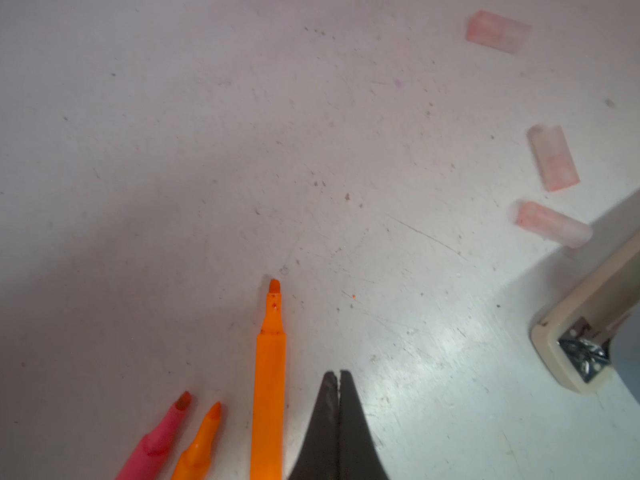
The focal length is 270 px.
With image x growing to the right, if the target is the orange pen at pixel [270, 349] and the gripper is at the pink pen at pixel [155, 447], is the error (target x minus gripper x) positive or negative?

positive

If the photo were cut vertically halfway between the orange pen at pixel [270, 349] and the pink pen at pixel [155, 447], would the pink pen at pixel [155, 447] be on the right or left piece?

left

